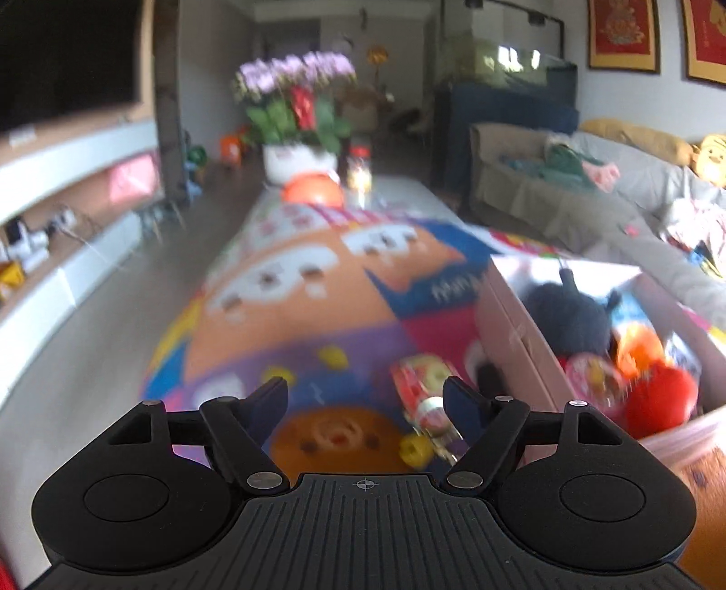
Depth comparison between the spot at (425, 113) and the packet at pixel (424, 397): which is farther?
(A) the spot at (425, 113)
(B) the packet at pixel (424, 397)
(A) the spot at (425, 113)
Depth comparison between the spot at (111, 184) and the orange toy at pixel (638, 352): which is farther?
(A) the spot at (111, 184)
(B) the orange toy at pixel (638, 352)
(A) the spot at (111, 184)
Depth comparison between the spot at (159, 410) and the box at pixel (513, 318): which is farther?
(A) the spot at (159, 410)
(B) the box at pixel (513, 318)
(B) the box at pixel (513, 318)
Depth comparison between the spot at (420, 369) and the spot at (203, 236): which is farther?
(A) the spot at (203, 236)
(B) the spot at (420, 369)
(A) the spot at (203, 236)
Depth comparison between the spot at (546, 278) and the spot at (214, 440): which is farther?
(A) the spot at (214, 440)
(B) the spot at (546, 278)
(B) the spot at (546, 278)
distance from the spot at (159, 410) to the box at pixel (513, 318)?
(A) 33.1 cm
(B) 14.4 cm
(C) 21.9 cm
(C) 21.9 cm
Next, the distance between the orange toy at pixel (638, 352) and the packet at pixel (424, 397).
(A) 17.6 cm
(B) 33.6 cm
(A) 17.6 cm
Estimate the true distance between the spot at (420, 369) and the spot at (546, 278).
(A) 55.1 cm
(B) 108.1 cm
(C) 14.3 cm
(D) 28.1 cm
(C) 14.3 cm
